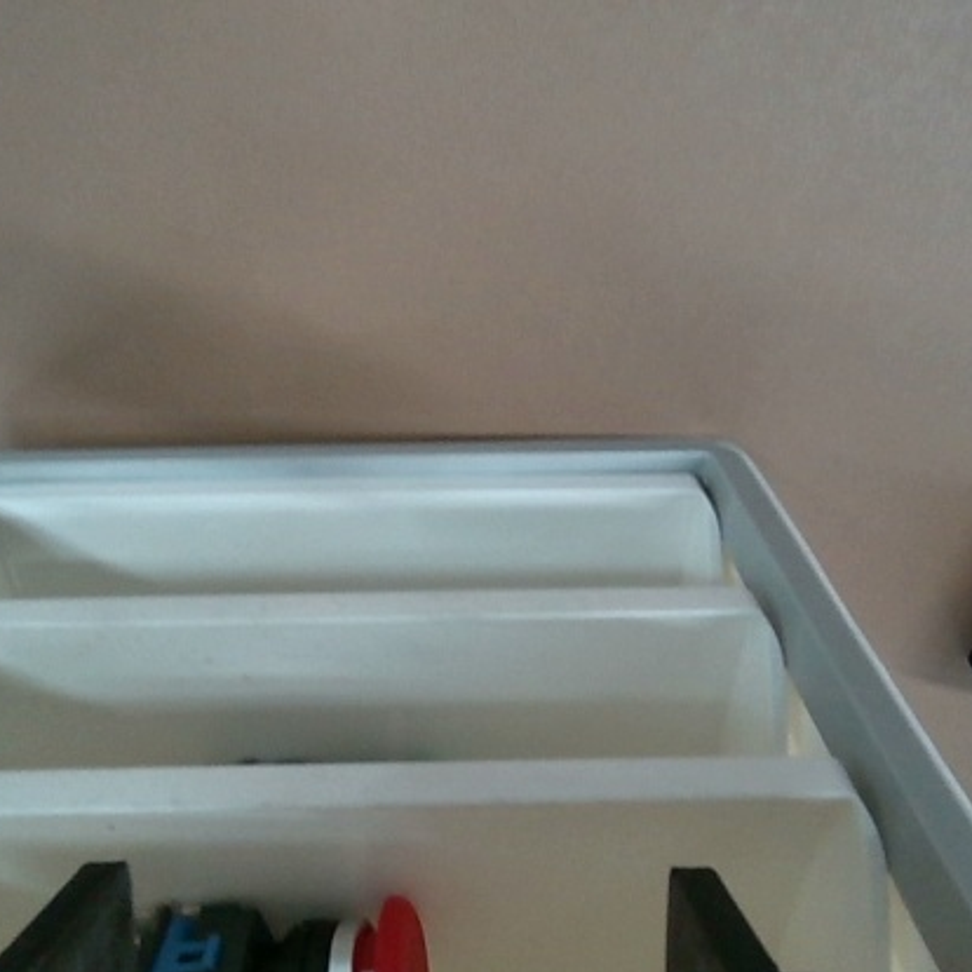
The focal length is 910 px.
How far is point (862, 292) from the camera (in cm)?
29.0
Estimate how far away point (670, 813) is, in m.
0.200
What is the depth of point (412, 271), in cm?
28.9
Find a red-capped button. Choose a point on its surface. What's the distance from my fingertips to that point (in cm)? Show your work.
Where the fingertips would meet: at (403, 917), depth ≈ 16.4 cm
Red-capped button: at (386, 952), depth ≈ 21.1 cm
Ahead = object depth - fingertip depth = 21.1 - 16.4 = 4.7 cm
Right of the fingertips ≈ -0.7 cm
Down from the fingertips ≈ 2.6 cm
Total distance = √(ahead² + right² + down²) = √(4.7² + (-0.7)² + 2.6²) = 5.4 cm
